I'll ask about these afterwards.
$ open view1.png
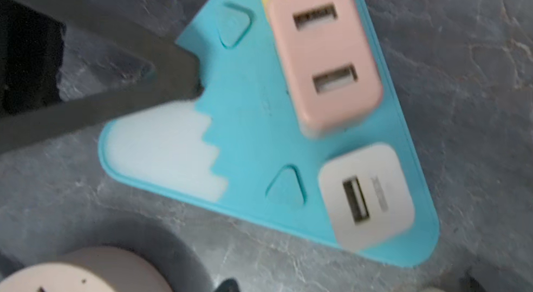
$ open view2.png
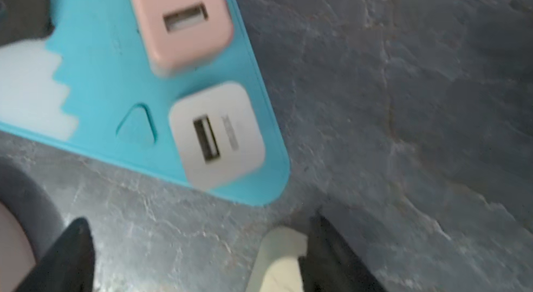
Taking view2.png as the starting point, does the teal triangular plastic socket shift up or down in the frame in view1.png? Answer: Down.
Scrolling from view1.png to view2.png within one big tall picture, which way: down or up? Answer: Down.
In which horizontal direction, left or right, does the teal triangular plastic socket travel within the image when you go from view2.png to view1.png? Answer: Right.
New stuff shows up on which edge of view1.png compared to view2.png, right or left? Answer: Left.
